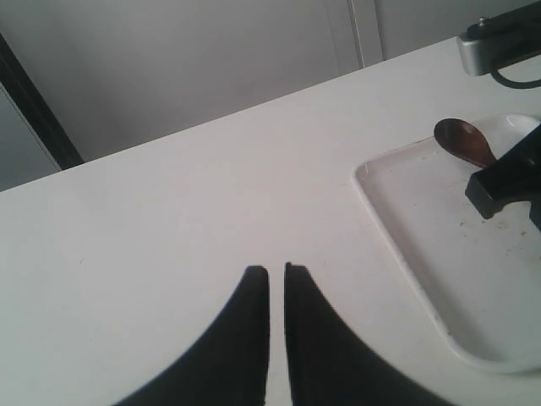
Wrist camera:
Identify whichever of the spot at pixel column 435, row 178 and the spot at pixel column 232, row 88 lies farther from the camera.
the spot at pixel column 232, row 88

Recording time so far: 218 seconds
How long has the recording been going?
218 seconds

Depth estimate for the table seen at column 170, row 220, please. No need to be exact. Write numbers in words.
twenty inches

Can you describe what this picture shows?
A mostly bare white surface with a shallow white tray on the right holding a dark brown, spoon-shaped object, with black gripper parts reaching into view.

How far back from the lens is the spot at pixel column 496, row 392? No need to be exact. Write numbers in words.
twelve inches

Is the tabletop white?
Yes, it is white

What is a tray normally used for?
Holding or carrying things

